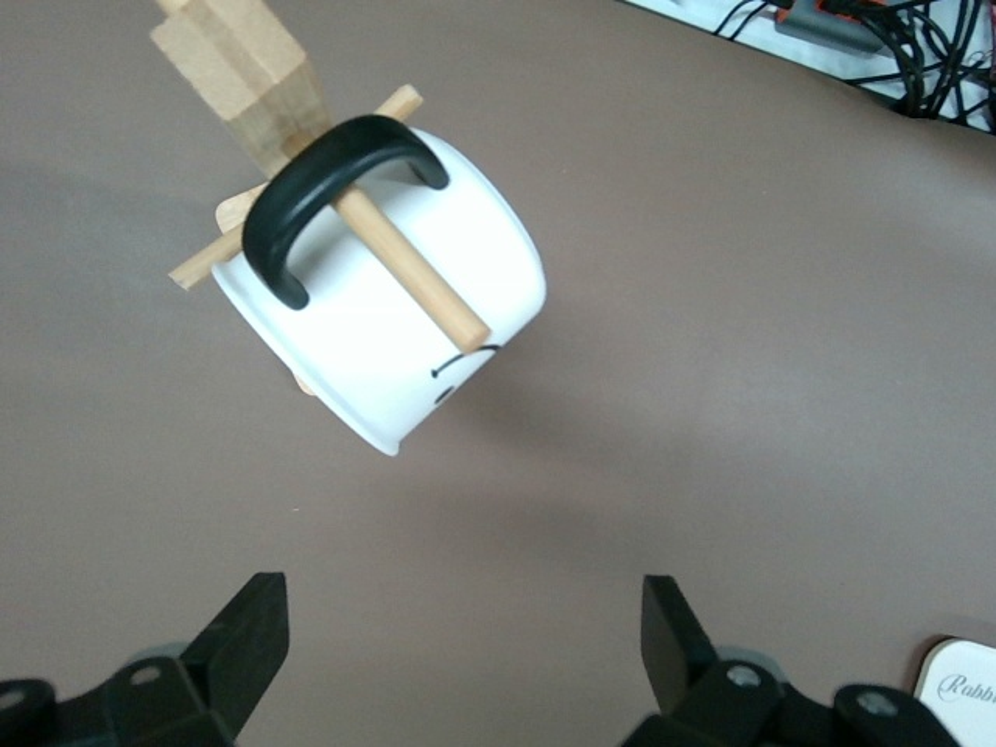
Could you work out how far sideways the hand needs to shift to line up with the cup at pixel (388, 302) (mm)?
Answer: 26 mm to the left, roughly.
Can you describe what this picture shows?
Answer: A white mug with a black handle hangs on a wooden peg stand above a plain brownish surface, with my black gripper fingers at the bottom, part of a white object with writing at the lower right, and dark cables in the upper right corner.
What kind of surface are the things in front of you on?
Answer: They are on a plain, smooth, brownish-grey surface.
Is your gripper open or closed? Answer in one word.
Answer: Open
